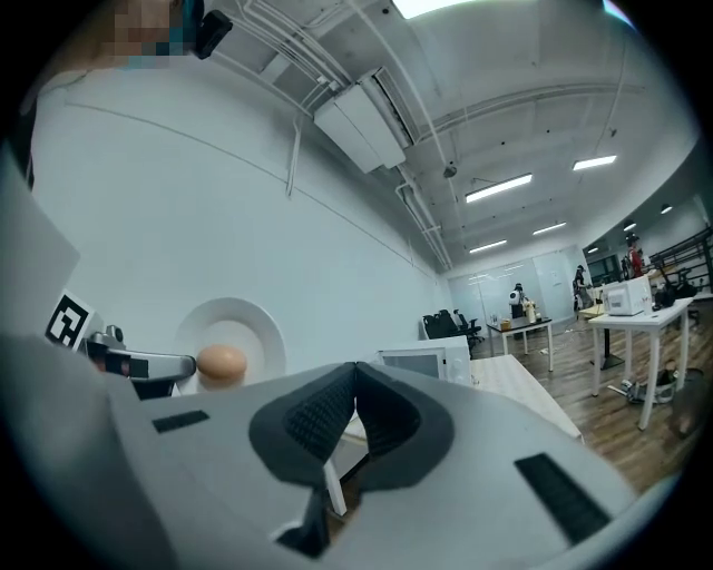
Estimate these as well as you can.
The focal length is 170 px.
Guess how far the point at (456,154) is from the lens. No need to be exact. 2.2 m.
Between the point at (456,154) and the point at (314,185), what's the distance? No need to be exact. 2.6 m.
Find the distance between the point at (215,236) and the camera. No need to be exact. 0.6 m.
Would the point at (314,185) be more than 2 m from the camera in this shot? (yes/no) No.
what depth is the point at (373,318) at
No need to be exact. 1.5 m.
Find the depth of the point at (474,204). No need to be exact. 3.5 m.
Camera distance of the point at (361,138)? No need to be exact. 1.3 m.
